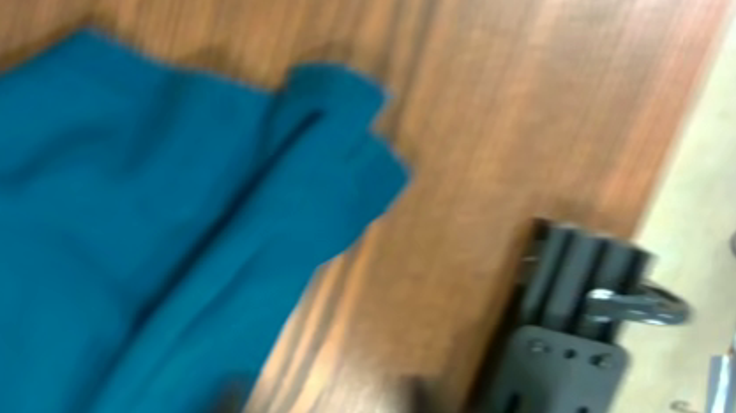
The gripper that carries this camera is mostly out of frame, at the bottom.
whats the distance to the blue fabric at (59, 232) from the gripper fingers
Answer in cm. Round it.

23

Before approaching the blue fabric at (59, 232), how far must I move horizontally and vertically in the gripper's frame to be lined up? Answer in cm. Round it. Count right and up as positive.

[-14, -6]

